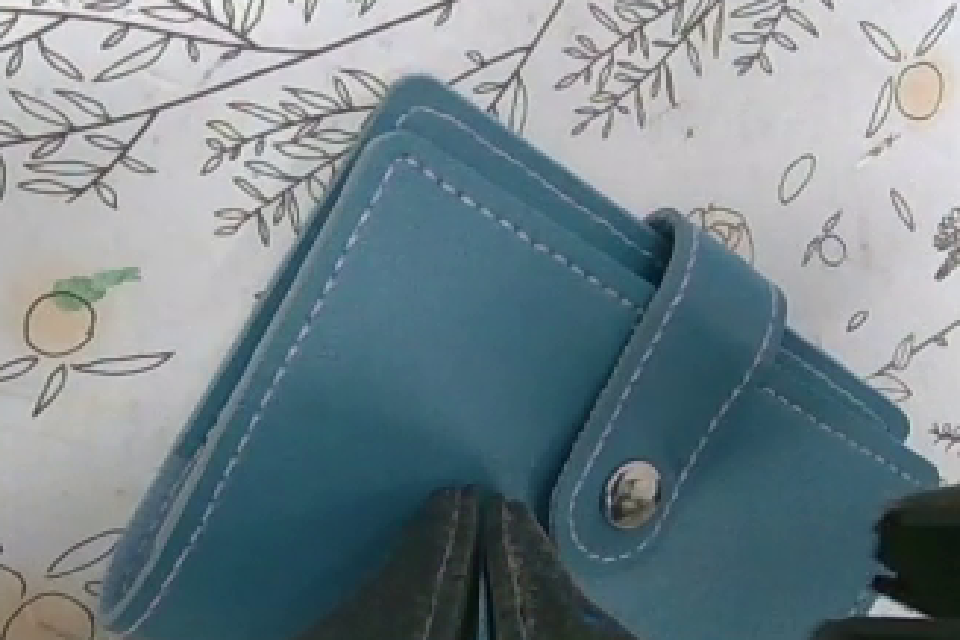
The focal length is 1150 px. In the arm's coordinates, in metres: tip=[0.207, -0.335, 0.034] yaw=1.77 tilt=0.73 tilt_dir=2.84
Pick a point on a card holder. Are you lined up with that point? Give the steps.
Card holder: at (456, 403)
Where the gripper would land if lowered straight down: (477, 522)
Offset right in the picture ≈ -0.002 m
Offset up in the picture ≈ 0.016 m
Picture right, in the arm's axes = (cos(yaw), sin(yaw)) = (cos(1.77), sin(1.77)) = (-0.198, 0.980)
Picture up, in the arm's axes = (-sin(yaw), cos(yaw)) = (-0.980, -0.198)
Move = offset right * picture right + offset up * picture up = -0.002 * (-0.198, 0.980) + 0.016 * (-0.980, -0.198) = (-0.015, -0.005) m
Target = tip + move = (0.207, -0.335) + (-0.015, -0.005) = (0.192, -0.340) m
Length of the move = sqrt((-0.015)^2 + (-0.005)^2) = 0.016 m
Lined up (within 0.02 m)? 0.016 < 0.02, so yes
